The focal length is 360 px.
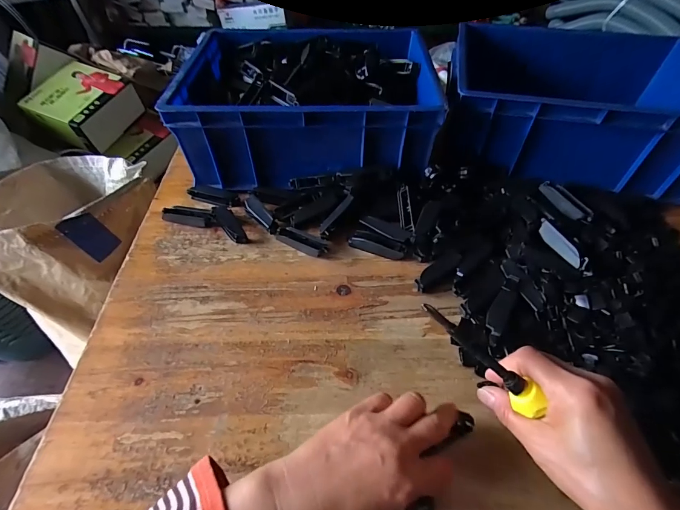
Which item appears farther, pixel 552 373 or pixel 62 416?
pixel 62 416

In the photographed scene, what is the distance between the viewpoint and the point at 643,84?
0.605 metres

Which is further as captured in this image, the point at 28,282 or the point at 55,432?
the point at 28,282

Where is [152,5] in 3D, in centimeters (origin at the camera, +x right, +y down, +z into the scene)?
(-84.1, -111.7, 159.9)

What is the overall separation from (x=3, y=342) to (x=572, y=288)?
1.370 meters

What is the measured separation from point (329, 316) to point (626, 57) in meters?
0.676

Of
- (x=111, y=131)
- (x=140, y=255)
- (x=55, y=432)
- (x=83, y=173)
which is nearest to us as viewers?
(x=55, y=432)

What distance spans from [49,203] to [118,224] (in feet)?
1.208

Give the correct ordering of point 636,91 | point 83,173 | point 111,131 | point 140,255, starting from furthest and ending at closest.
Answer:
1. point 111,131
2. point 83,173
3. point 636,91
4. point 140,255

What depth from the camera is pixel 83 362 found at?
345 millimetres

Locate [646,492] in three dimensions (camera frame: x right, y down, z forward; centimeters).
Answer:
(16.6, 12.9, 19.4)

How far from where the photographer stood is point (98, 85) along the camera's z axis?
114.6cm

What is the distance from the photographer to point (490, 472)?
28.2 cm

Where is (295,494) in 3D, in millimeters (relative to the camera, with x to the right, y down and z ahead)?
(-27, 145, 215)

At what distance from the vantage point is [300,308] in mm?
384

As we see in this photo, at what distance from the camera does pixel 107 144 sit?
1156mm

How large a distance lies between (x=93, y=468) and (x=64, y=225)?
0.439m

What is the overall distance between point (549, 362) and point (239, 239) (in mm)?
342

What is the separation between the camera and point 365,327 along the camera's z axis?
0.369 m

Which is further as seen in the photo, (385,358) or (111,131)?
(111,131)

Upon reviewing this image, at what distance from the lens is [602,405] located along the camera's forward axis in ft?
0.694

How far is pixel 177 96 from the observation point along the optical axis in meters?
0.447
